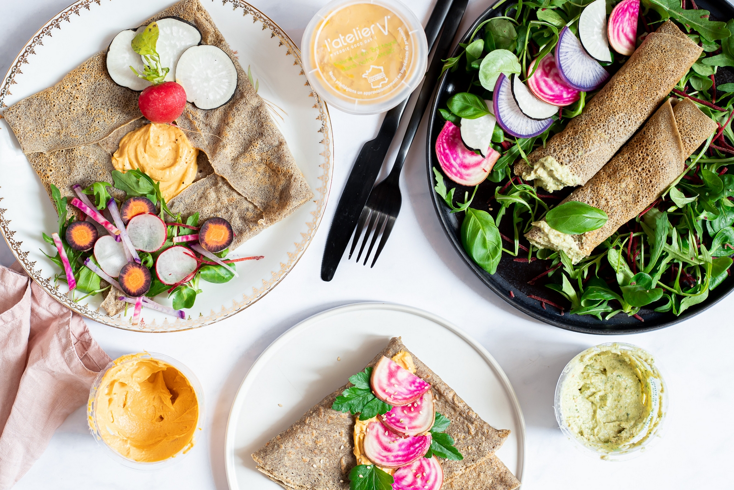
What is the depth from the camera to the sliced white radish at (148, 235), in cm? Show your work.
Opposite edges: (126, 232), (166, 232)
Physical size across the view ≈ 3.2 cm
Size in the image = 166 - 126 = 40 px
Focal length ≈ 1050 px
Depth = focal length × physical size / size in the image = 1050 × 3.2 / 40 = 84.0 cm
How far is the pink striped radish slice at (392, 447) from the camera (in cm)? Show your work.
Opposite edges: (364, 435), (426, 452)
Physical size across the view ≈ 5.2 cm
Size in the image = √((426 - 364)² + (452 - 435)²) = 64 px
Depth = focal length × physical size / size in the image = 1050 × 5.2 / 64 = 85.3 cm
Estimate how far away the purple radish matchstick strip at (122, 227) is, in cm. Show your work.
Opposite edges: (110, 198), (138, 263)
Physical size across the view ≈ 5.7 cm
Size in the image = √((138 - 110)² + (263 - 198)²) = 71 px
Depth = focal length × physical size / size in the image = 1050 × 5.7 / 71 = 84.3 cm
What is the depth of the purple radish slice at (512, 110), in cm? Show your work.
Opposite edges: (496, 81), (547, 128)
Physical size across the view ≈ 5.5 cm
Size in the image = √((547 - 496)² + (128 - 81)²) = 69 px
Depth = focal length × physical size / size in the image = 1050 × 5.5 / 69 = 83.7 cm
